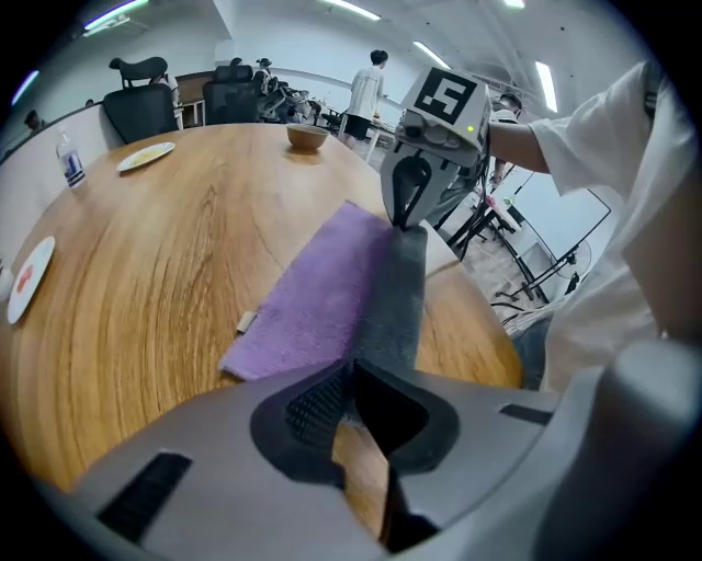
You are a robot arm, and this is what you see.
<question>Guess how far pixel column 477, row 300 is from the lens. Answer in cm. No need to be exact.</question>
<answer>Roughly 22 centimetres</answer>
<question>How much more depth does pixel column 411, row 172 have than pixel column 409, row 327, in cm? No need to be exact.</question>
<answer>Roughly 5 centimetres</answer>
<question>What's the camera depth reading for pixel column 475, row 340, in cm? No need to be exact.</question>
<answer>Roughly 17 centimetres</answer>
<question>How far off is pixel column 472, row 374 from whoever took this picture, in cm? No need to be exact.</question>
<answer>Roughly 14 centimetres</answer>
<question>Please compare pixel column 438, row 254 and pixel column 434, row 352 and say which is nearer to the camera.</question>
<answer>Pixel column 434, row 352</answer>
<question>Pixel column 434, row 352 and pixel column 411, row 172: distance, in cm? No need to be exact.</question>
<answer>Roughly 22 centimetres</answer>
